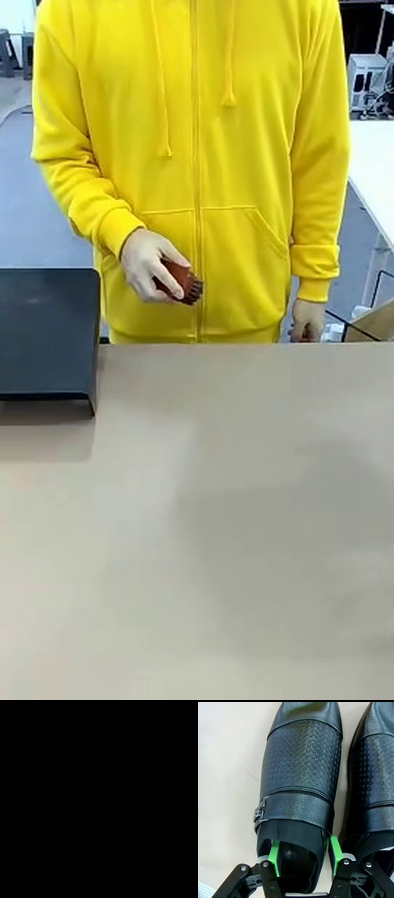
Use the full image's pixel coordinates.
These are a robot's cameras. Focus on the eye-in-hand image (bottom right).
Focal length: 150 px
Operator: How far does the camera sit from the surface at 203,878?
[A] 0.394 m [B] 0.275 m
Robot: B
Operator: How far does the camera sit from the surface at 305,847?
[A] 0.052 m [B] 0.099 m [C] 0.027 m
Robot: B
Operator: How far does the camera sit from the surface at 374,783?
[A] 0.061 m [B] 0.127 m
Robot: B
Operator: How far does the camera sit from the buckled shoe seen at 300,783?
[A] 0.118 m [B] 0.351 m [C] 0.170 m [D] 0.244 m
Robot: A
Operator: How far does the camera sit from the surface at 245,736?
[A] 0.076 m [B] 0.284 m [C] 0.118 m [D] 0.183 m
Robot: D
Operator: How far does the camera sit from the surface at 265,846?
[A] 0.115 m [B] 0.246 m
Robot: A
